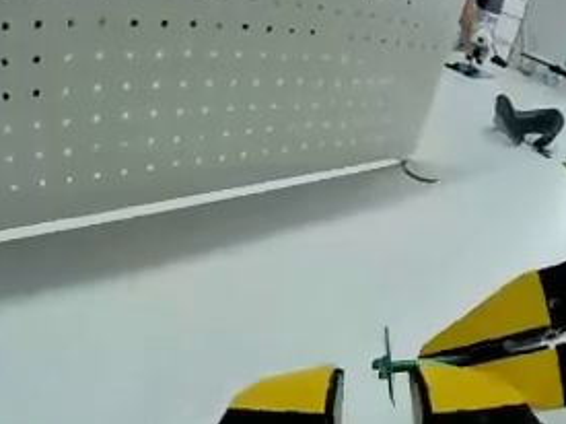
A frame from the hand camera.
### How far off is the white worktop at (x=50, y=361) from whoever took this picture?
about 10 inches

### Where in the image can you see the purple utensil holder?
purple utensil holder not visible

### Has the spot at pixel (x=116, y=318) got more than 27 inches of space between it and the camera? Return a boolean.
false

